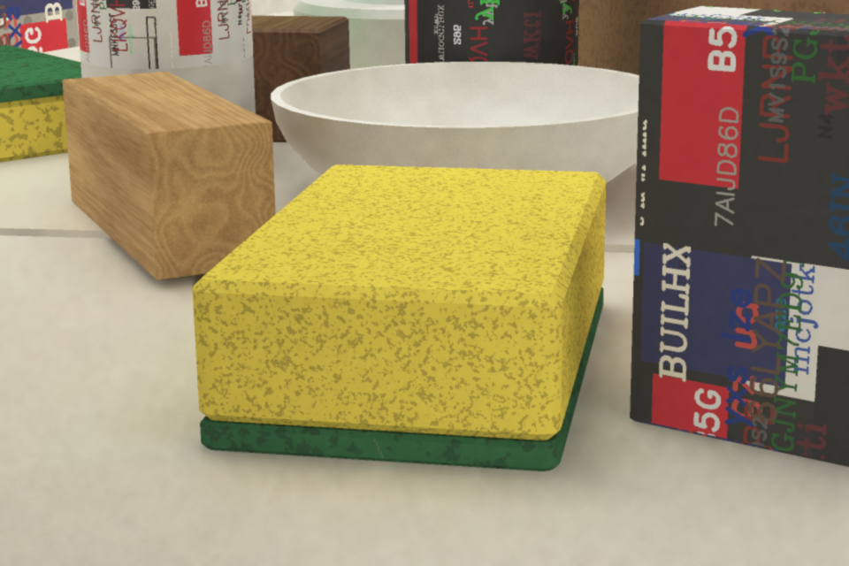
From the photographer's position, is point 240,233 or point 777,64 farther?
point 240,233

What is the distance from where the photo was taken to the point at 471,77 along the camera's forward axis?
1.831ft

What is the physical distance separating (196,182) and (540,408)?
0.515 ft

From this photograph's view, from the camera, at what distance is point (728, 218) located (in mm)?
298

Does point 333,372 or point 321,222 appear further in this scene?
point 321,222

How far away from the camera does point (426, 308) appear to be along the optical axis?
0.291 meters

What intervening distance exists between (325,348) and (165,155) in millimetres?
132

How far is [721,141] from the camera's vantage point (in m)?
0.295

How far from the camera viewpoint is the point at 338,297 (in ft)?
0.964

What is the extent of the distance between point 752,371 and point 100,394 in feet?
0.461

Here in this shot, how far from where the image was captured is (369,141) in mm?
448

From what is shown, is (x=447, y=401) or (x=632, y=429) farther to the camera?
(x=632, y=429)

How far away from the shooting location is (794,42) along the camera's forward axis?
0.282 m

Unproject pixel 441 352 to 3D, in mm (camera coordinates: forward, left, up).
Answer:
(293, -3, -13)

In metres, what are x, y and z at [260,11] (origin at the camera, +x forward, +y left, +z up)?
(3.470, 0.367, 0.607)

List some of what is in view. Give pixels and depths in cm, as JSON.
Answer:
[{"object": "bowl", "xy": [464, 105], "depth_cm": 55.7}]

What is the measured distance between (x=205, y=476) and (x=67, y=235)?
195 mm

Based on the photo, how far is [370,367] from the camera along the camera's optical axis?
296 mm
